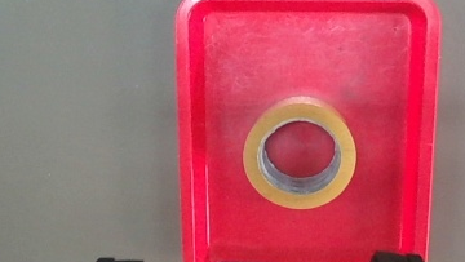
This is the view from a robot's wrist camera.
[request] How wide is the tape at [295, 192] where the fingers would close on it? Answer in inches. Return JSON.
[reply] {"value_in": 4.4}
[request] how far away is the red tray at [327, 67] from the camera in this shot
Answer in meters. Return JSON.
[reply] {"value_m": 0.534}
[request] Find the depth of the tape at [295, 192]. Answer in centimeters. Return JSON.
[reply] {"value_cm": 51.4}
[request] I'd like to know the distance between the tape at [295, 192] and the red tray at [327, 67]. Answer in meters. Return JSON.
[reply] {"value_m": 0.136}
